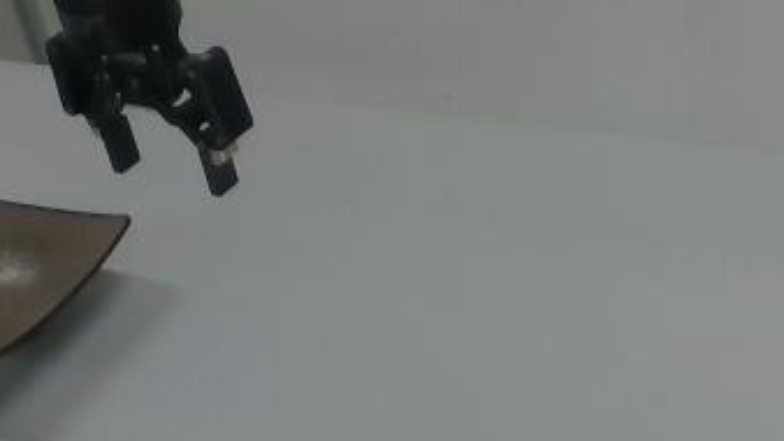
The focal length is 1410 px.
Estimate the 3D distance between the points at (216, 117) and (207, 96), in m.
0.015
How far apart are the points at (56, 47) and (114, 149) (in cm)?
8.2
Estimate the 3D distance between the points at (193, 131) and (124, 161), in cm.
10.1
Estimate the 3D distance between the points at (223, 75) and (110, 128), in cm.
12.4
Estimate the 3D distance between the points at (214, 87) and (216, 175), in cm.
6.6
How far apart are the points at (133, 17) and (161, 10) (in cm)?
2.0
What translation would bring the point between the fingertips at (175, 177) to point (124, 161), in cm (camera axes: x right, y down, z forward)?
-3.8, -1.1, 1.7
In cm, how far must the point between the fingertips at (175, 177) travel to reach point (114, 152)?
4.7
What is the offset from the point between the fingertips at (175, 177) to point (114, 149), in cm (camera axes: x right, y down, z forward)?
-4.3, -1.9, 0.8
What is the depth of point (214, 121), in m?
0.886
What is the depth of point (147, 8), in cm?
86.6
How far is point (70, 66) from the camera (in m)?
0.940
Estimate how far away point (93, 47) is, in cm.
87.1
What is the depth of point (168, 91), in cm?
90.0
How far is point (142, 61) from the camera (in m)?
0.894
